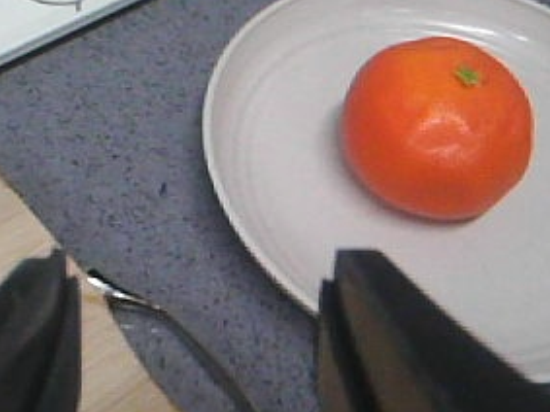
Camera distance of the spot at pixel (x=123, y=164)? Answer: 38.4 centimetres.
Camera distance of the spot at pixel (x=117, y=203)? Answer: 37.3 centimetres.
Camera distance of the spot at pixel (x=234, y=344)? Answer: 34.5 centimetres.
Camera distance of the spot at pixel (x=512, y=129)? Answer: 35.7 centimetres.
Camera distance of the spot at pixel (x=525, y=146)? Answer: 36.4 centimetres.
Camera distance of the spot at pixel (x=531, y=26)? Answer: 43.7 centimetres.
